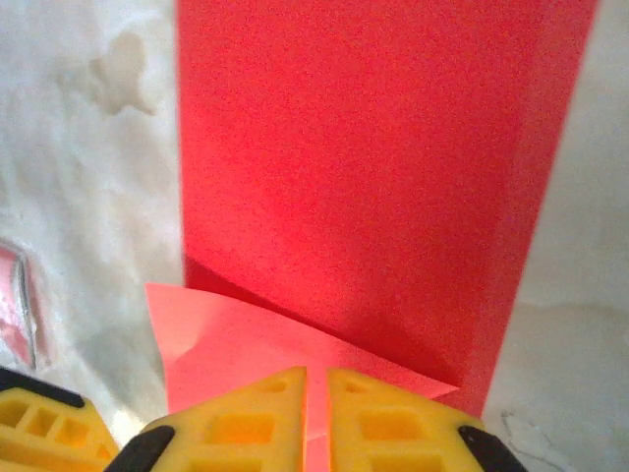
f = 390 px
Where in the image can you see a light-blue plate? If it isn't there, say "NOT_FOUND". NOT_FOUND
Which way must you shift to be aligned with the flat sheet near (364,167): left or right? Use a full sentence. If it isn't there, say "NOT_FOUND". To center on the flat sheet near (364,167), the arm must translate right.
